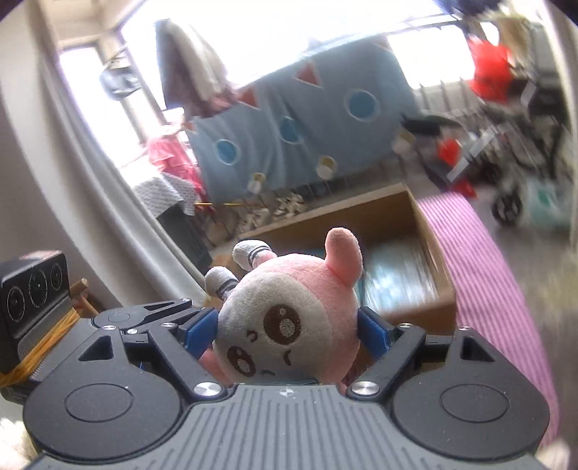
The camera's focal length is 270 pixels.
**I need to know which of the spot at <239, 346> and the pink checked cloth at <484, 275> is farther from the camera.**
pink checked cloth at <484, 275>

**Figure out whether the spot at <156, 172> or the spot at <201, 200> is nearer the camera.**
spot at <156, 172>

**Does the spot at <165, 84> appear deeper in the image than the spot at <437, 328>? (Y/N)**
Y

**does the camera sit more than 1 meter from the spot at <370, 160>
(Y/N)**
Y

